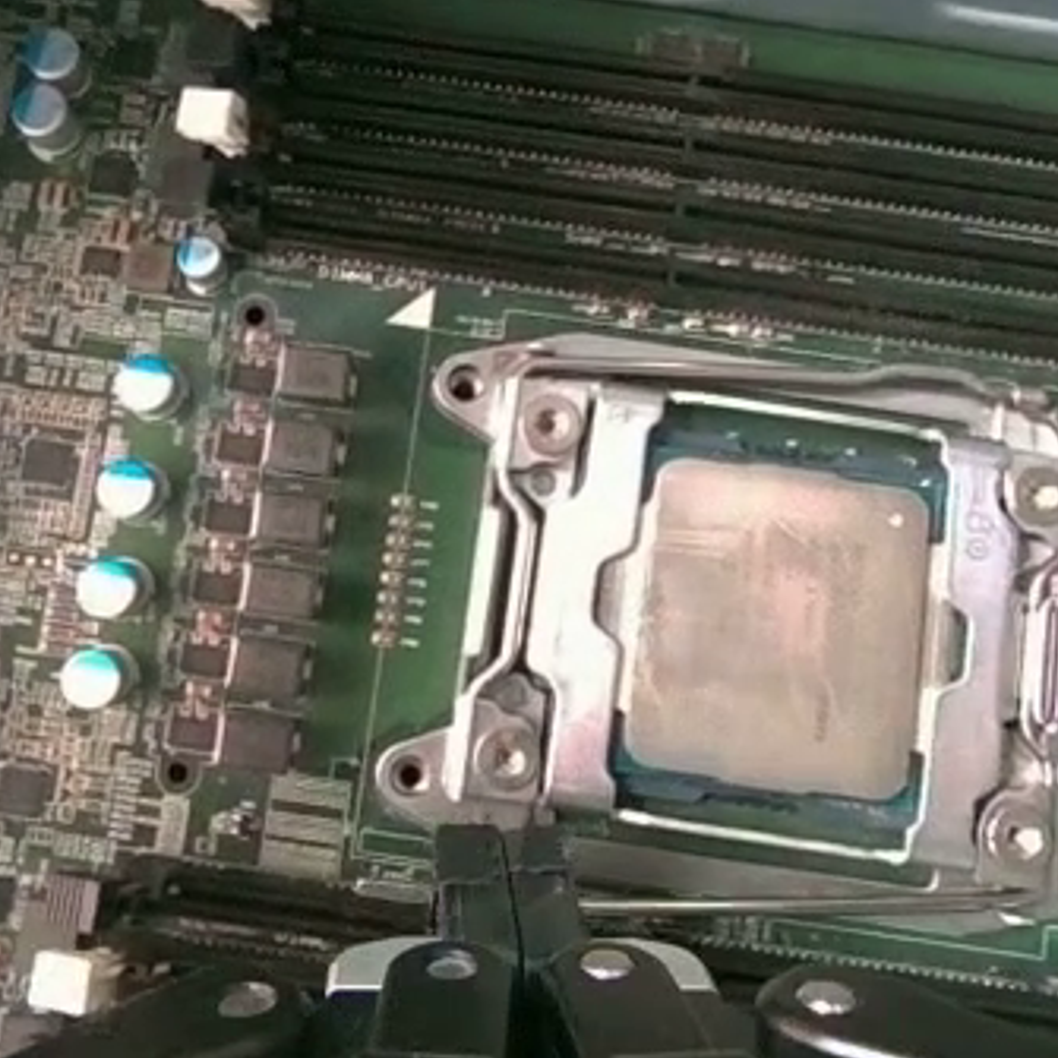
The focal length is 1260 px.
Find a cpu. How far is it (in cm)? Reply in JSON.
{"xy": [778, 626], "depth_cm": 17.1}
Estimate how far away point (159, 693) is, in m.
0.177
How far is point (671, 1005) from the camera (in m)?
0.105
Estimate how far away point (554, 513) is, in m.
0.175
